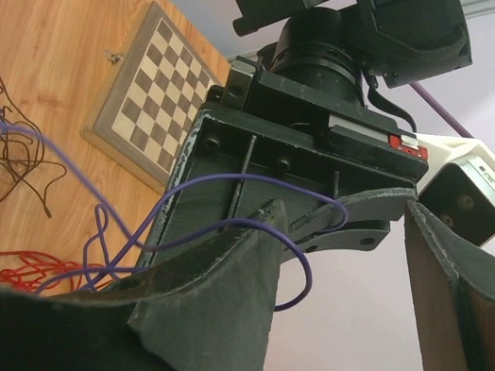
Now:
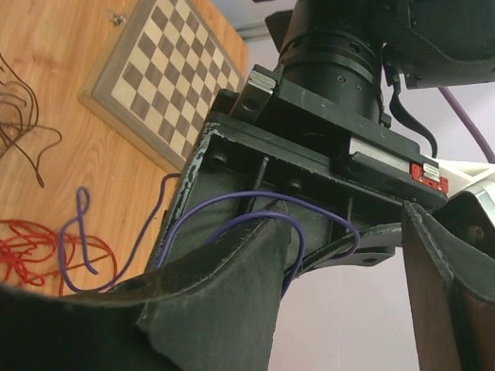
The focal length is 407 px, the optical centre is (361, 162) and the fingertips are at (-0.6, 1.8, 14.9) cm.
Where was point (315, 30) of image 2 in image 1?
[296, 44]
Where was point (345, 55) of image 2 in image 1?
[323, 58]
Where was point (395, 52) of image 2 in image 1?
[368, 54]
